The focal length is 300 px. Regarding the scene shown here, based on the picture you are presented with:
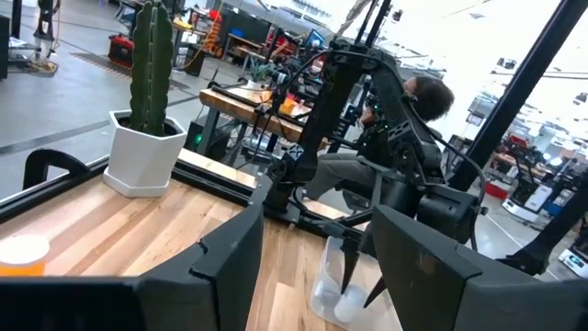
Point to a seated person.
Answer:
(423, 97)

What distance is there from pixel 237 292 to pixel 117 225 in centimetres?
53.2

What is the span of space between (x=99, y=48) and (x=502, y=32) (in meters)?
6.179

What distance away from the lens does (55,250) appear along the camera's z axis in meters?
0.420

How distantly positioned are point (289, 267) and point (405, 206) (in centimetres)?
26.4

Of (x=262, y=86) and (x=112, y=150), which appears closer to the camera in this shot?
(x=112, y=150)

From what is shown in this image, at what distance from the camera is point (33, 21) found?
375.4 centimetres

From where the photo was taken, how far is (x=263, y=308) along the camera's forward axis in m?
0.468

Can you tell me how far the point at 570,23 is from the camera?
536mm

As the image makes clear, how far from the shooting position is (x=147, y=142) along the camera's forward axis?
21.51 inches

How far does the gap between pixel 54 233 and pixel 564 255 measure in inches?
208.72

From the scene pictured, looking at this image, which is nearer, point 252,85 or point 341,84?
point 341,84

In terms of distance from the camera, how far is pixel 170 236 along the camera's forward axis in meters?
0.535

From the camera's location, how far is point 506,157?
4.396m

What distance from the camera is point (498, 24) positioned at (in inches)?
160.18

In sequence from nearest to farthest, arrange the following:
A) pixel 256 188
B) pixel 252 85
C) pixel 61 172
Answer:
pixel 61 172 < pixel 256 188 < pixel 252 85

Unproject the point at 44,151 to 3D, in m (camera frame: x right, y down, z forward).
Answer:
(-0.462, -0.030, 0.540)

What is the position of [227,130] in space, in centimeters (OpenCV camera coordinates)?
(-55.1, -30.3, 239.7)
